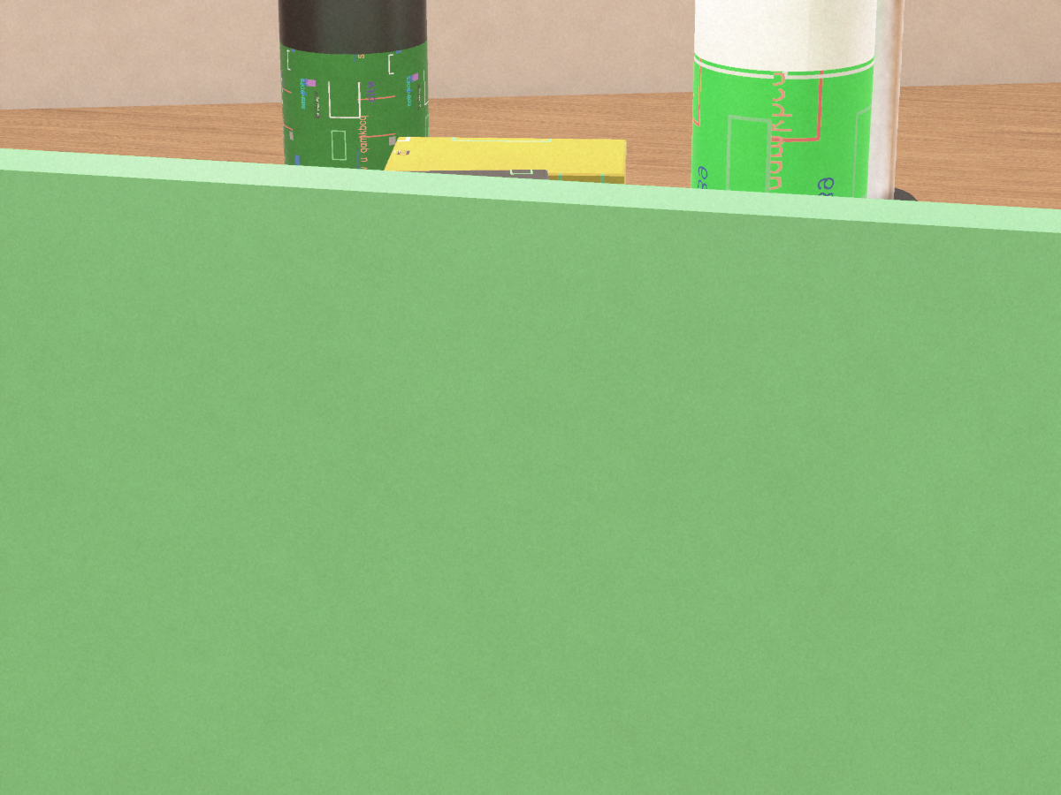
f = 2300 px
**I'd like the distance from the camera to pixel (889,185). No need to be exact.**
1311 mm

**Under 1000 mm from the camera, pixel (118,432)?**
Yes

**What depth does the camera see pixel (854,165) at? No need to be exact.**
1123 mm

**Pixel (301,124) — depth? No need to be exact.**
1175 mm

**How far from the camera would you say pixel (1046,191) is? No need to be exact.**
3914 mm

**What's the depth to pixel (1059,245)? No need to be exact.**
525 mm

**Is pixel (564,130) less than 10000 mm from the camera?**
Yes

